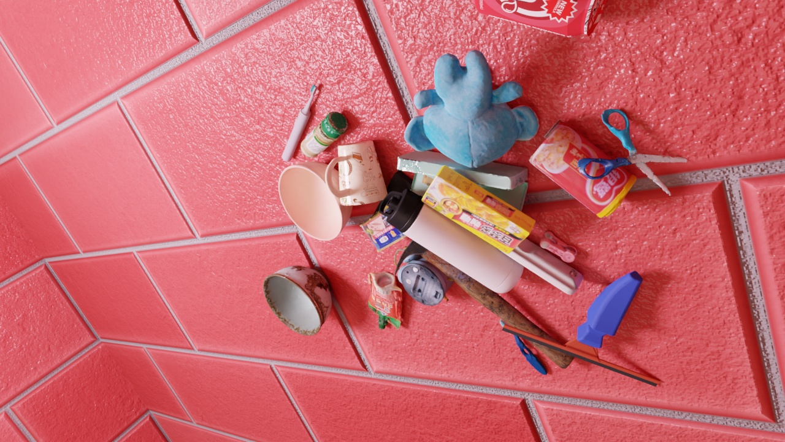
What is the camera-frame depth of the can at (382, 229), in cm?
96.5
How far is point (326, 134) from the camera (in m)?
0.955
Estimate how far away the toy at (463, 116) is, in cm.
74.8
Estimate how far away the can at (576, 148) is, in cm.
72.3
